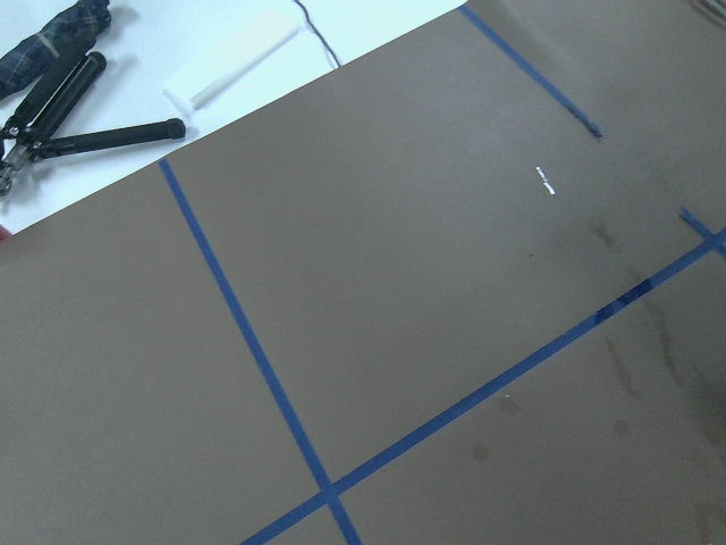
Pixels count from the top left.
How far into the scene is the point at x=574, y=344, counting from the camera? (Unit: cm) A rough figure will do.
45 cm

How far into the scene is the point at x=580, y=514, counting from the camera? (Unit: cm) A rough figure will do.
39 cm

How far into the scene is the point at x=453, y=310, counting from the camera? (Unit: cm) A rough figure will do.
47 cm

